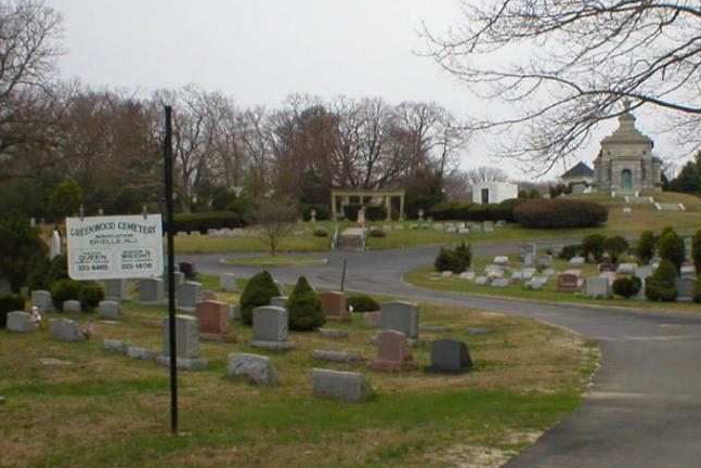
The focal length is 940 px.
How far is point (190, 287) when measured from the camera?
2444 cm

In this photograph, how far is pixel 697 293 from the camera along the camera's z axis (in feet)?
92.4

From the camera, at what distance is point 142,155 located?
232ft

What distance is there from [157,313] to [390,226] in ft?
141

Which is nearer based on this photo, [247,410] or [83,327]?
[247,410]

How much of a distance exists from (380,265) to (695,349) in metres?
31.2

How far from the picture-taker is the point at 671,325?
21.8 m

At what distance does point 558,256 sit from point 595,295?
59.8ft

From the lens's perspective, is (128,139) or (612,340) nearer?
(612,340)

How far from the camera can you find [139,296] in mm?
27147

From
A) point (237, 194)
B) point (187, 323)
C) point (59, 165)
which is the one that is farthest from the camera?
point (237, 194)

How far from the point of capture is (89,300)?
79.7ft

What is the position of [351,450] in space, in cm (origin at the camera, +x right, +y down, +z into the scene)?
(1, 188, 831)

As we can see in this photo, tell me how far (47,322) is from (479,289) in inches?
697

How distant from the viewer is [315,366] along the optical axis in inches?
607

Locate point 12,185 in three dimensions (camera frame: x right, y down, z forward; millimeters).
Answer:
(-20659, -2988, 59532)

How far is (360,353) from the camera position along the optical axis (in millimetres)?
16727

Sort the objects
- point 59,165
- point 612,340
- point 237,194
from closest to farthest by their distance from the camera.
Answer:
point 612,340, point 59,165, point 237,194

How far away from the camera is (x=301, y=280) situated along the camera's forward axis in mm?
22104

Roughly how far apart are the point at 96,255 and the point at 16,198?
53486mm

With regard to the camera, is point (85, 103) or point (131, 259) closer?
point (131, 259)

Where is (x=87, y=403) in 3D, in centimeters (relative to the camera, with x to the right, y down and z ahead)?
(-308, 199, 1143)

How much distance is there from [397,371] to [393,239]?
45.5 m
